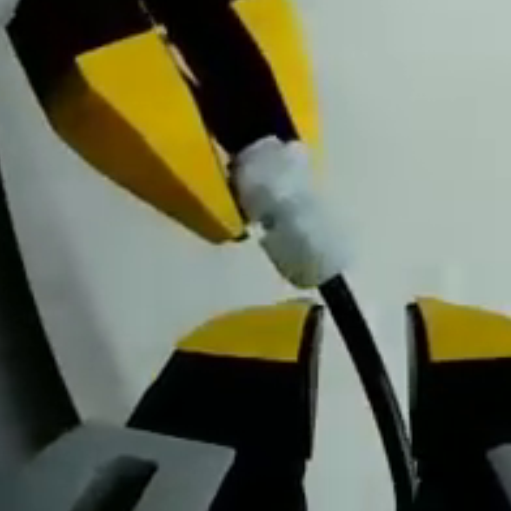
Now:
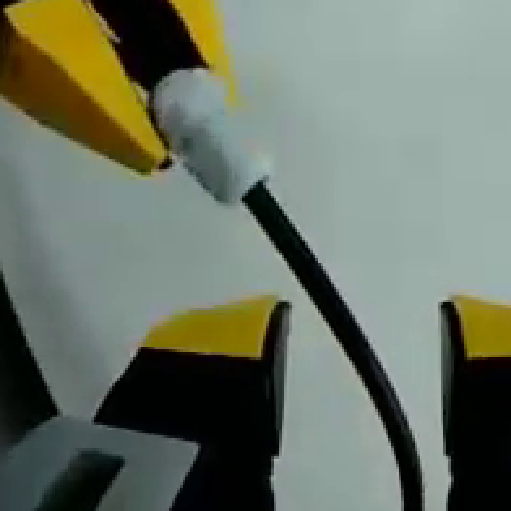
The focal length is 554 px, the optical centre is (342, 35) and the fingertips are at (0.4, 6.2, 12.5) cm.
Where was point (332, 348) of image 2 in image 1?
[346, 358]
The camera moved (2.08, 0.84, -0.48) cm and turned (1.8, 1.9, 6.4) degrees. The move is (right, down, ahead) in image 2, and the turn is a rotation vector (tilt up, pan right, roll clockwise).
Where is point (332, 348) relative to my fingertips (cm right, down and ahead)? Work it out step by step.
Same point in image 1: (346, 358)
Lens distortion: too large to triangulate
Depth by eye ≈ 25.5 cm
Right of the camera ≈ -0.5 cm
Down from the camera ≈ 16.2 cm
Offset = (right, down, depth) − fingertips = (-0.5, 16.2, 25.5) − (0.4, 6.2, 12.5) = (-0.9, 10.0, 13.0) cm
Would the fingertips close on that exact spot? no
